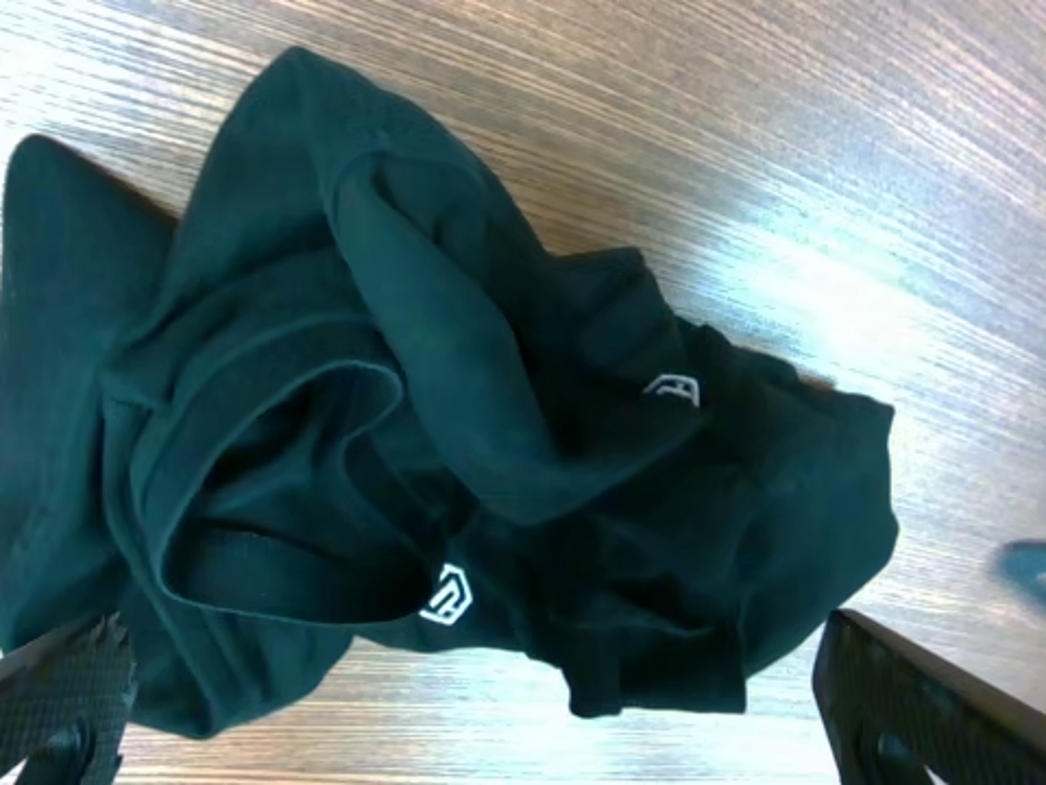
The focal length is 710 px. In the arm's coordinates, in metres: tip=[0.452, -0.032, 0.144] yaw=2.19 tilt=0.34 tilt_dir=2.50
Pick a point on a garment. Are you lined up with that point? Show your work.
Garment: pixel (384, 428)
Where the gripper would land: (350, 387)
Gap right in the picture ≈ 0.011 m
Gap up in the picture ≈ -0.016 m
Picture right, in the arm's axes = (cos(yaw), sin(yaw)) = (cos(2.19), sin(2.19)) = (-0.580, 0.814)
Picture up, in the arm's axes = (-sin(yaw), cos(yaw)) = (-0.814, -0.580)
Move = gap right × picture right + gap up × picture up = 0.011 × (-0.580, 0.814) + (-0.016) × (-0.814, -0.580) = (0.007, 0.018) m
Target = tip + move = (0.452, -0.032) + (0.007, 0.018) = (0.459, -0.014) m
Length of the move = √(0.007² + 0.018²) = 0.019 m
Lined up (within 0.02 m)? 0.019 < 0.02, so yes
